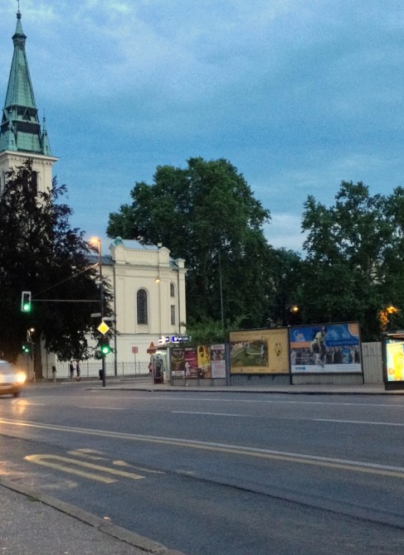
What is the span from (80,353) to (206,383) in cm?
2291

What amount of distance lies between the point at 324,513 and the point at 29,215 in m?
60.0

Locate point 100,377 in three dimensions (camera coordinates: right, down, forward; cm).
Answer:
(-751, 744, 6129)

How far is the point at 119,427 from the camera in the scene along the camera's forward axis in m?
17.6

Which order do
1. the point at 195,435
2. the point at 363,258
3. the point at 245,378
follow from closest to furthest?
the point at 195,435 < the point at 245,378 < the point at 363,258

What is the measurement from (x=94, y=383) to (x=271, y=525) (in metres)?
58.6

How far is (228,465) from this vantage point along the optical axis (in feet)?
35.5

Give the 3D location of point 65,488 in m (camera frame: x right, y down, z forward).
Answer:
(-1.60, 2.48, 9.68)

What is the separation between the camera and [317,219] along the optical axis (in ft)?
243

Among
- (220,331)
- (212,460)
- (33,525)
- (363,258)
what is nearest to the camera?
(33,525)

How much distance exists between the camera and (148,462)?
11.5 meters

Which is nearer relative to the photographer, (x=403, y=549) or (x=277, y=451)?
(x=403, y=549)

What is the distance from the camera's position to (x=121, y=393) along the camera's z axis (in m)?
41.0

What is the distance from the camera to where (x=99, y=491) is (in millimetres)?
9320

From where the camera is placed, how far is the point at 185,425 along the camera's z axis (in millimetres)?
17251

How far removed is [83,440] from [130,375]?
6121 cm

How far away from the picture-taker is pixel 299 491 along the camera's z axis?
28.4 feet

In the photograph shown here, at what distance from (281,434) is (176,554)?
8764 millimetres

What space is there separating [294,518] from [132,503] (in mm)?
1933

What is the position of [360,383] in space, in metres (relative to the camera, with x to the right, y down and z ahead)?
(7.02, 4.69, 36.20)

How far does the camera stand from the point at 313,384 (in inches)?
1482

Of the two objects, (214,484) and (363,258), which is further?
(363,258)

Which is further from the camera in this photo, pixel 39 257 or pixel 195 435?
pixel 39 257
